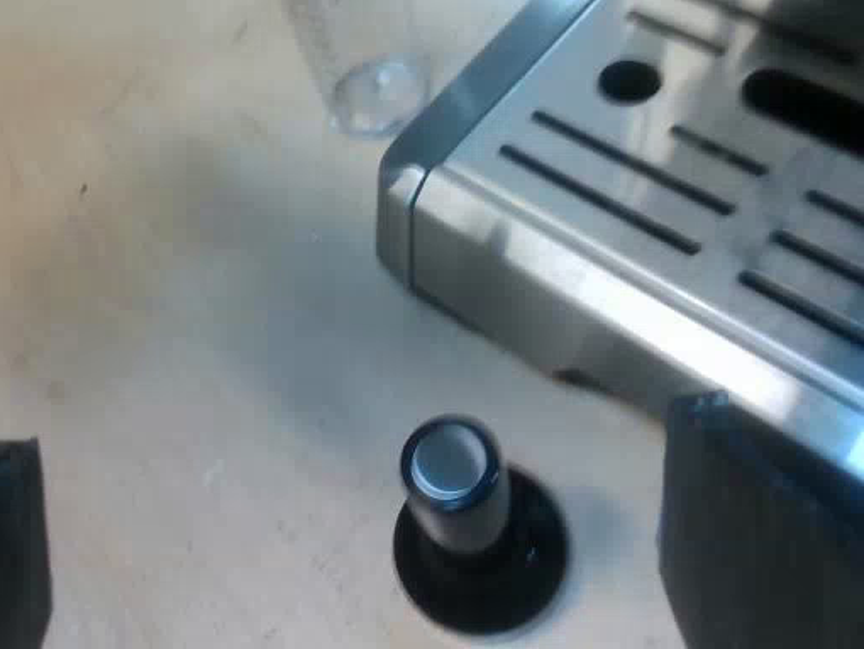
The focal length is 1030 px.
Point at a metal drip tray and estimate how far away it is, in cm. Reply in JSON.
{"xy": [729, 175], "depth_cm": 28.9}
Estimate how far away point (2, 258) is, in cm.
41.4
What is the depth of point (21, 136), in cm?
44.8
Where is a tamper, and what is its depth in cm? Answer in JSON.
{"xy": [466, 514], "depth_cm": 24.7}
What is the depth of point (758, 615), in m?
0.090
